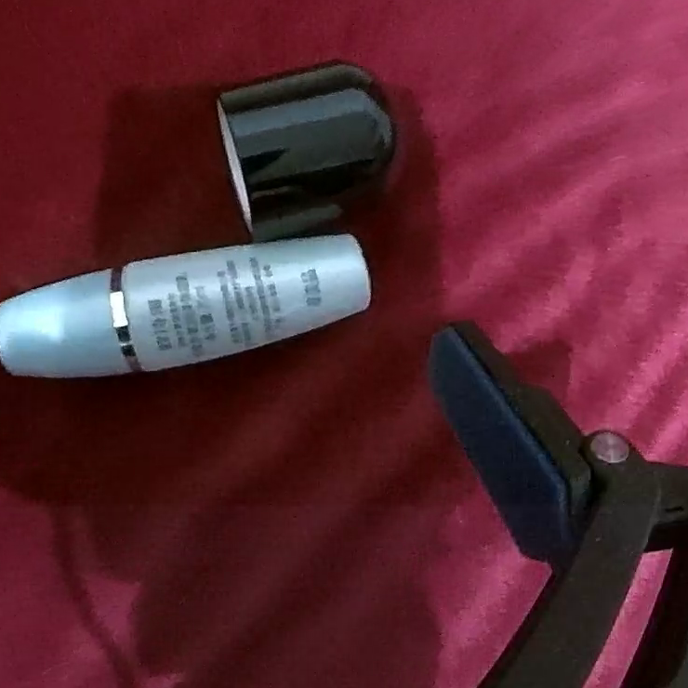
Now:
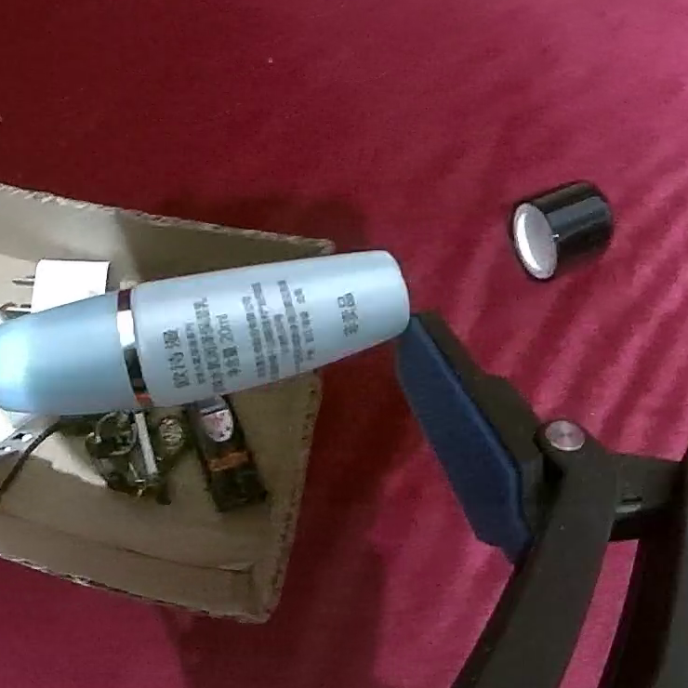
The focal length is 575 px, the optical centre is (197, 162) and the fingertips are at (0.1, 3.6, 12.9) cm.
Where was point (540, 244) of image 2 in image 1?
[237, 168]
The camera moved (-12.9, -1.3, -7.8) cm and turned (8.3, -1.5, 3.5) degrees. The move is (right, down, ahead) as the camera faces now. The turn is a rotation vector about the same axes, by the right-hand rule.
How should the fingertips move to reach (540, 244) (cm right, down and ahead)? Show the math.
In image 1: (237, 168)
Lens distortion: too large to triangulate
Depth ~ 20.8 cm
Right of the camera ~ 14.4 cm
Down from the camera ~ 3.4 cm
Offset = (right, down, depth) - fingertips = (14.4, 3.4, 20.8) - (0.1, 3.6, 12.9) = (14.3, -0.2, 7.9) cm
If I closed now, would that point be between the fingertips? no
